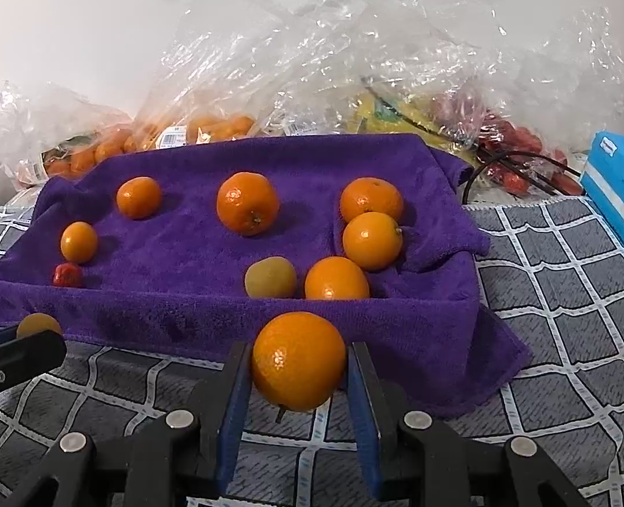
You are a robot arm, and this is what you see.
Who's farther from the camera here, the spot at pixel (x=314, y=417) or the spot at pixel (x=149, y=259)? the spot at pixel (x=149, y=259)
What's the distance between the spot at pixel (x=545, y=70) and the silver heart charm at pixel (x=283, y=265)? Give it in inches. silver heart charm not visible
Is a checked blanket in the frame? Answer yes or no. yes
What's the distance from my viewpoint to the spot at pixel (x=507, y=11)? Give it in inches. 12 inches
